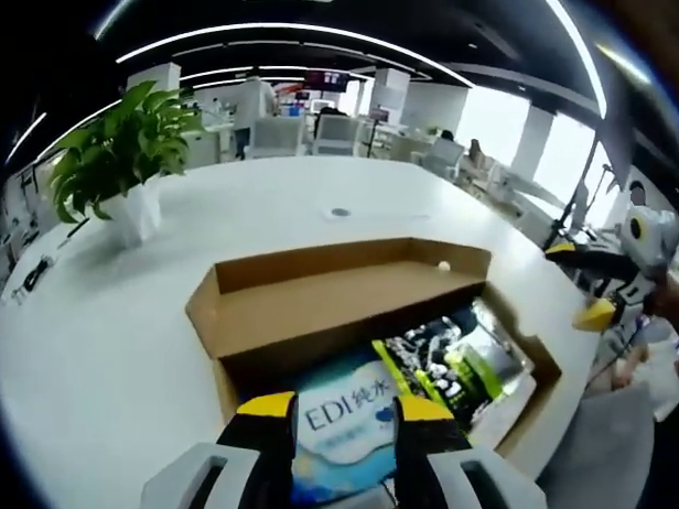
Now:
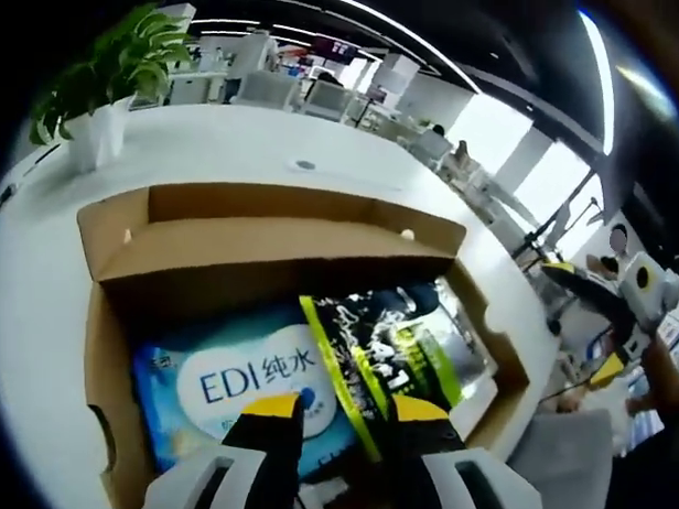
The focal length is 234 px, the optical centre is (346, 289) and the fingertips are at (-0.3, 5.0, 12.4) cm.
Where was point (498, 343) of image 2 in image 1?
[532, 345]
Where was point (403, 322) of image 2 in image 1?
[451, 344]
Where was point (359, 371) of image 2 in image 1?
[423, 388]
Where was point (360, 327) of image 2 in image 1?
[420, 355]
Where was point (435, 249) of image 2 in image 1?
[469, 275]
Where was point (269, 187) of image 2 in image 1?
[320, 249]
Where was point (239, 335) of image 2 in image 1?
[330, 376]
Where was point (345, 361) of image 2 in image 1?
[412, 383]
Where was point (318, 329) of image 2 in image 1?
[389, 363]
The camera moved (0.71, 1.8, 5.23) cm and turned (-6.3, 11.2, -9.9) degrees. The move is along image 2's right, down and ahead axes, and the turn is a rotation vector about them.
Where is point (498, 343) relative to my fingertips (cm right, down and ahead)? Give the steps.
Match in image 1: (532, 345)
Lens distortion: too large to triangulate
Depth by eye: about 18.7 cm
Right of the camera: about 14.7 cm
Down from the camera: about 5.2 cm
From the fingertips = (right, down, depth) - fingertips = (14.7, 5.2, 18.7) - (-0.3, 5.0, 12.4) = (15.0, 0.2, 6.3) cm
Would closing now pinch that exact spot? no
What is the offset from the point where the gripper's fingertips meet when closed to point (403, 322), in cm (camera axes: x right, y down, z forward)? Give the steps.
Match in image 1: (451, 344)
Lens distortion: too large to triangulate
Depth by eye: about 17.5 cm
Right of the camera = (x - centre x) * depth / focal length = (403 - 346) * 17.5 / 234 = 4.3 cm
Down from the camera = (y - centre y) * depth / focal length = (322 - 289) * 17.5 / 234 = 2.5 cm
From the fingertips = (right, down, depth) - fingertips = (4.3, 2.5, 17.5) - (-0.3, 5.0, 12.4) = (4.6, -2.5, 5.1) cm
Would closing now pinch that exact spot? no
